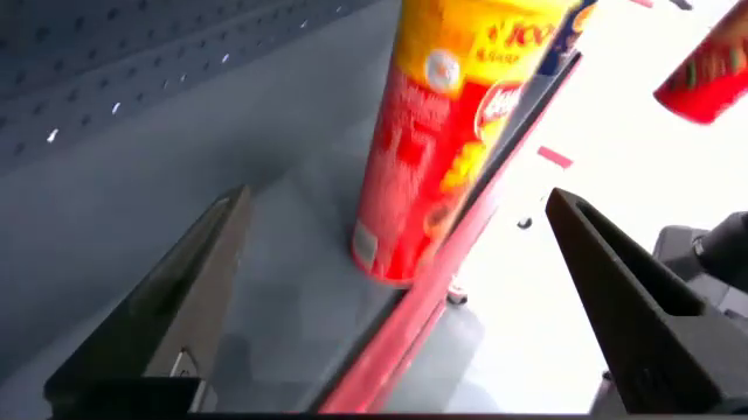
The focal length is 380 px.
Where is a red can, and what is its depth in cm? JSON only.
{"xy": [471, 44], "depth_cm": 15.3}
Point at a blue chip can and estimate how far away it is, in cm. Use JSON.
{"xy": [556, 58], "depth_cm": 50.7}
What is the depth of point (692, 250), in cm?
50.4
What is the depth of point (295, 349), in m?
0.244
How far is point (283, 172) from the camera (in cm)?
33.7
